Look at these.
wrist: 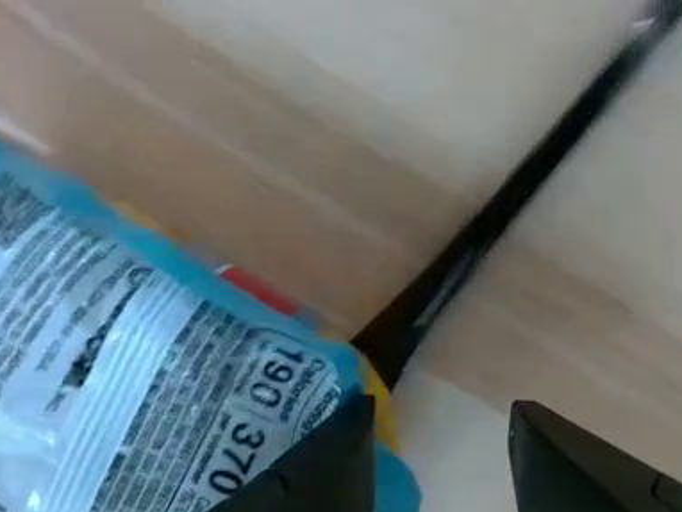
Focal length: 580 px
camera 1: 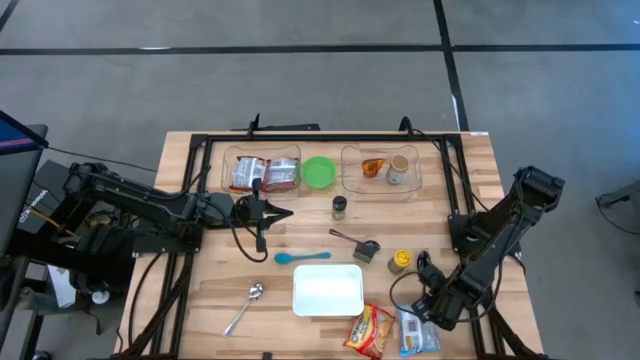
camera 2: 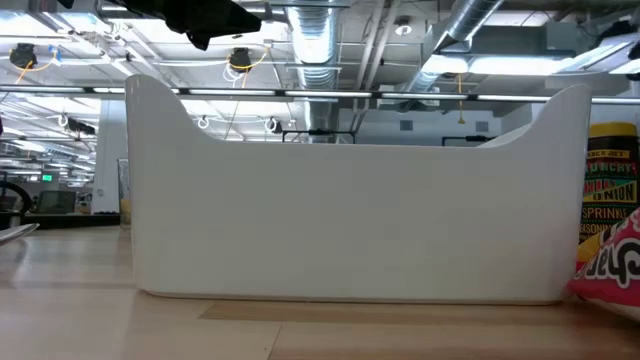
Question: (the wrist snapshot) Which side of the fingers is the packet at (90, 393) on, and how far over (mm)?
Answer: 63 millimetres to the left

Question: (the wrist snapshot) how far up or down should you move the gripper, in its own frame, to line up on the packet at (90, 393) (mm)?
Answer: 9 millimetres up

